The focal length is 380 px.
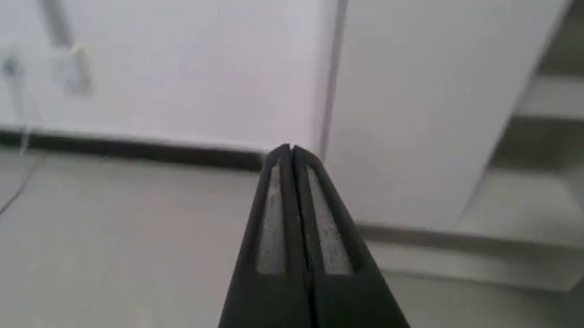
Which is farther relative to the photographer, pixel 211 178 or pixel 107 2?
pixel 211 178

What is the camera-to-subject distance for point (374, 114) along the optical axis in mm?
550

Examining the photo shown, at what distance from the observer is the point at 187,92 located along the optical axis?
2.726 ft

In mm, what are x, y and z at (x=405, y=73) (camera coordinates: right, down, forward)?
(145, -117, 512)

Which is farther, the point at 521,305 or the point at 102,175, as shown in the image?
the point at 102,175

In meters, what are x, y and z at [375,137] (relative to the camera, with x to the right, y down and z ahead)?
(0.119, -0.038, 0.573)

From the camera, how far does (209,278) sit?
0.718 m

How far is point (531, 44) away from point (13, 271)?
0.927 m

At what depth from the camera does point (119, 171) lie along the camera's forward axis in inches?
35.52

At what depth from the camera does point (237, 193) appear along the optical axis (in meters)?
0.885

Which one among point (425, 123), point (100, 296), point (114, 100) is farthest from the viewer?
point (114, 100)

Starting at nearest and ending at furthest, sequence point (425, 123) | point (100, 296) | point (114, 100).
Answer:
point (425, 123)
point (100, 296)
point (114, 100)

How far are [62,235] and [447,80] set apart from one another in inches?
30.62

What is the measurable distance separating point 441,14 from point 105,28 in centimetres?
63.9

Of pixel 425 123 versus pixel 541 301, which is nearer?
pixel 425 123

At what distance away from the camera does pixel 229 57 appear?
78.1 cm

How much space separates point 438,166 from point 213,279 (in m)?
0.450

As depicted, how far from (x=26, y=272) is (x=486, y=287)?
2.968 feet

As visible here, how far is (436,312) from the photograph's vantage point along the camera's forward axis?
0.716 meters

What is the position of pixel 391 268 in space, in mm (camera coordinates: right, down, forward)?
(195, 209, 771)

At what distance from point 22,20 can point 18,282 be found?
1.761 feet

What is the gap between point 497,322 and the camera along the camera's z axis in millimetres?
713

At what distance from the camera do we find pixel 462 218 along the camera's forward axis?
0.692 m
